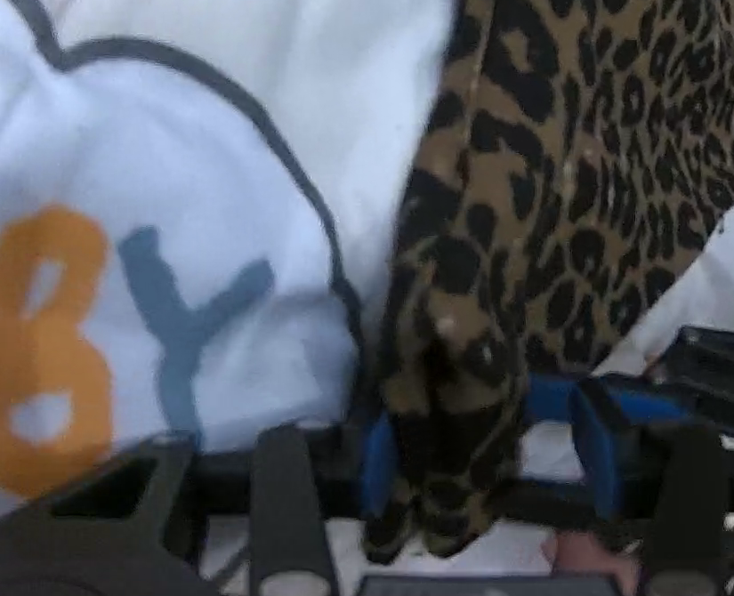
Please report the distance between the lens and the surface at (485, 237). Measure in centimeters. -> 14.4
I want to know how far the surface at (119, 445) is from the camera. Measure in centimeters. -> 10.3
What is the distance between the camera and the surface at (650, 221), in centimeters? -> 23.3
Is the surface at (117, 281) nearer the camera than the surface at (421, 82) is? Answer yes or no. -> yes
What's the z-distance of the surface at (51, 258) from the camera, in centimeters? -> 9.1
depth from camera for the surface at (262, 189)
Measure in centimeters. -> 11.7
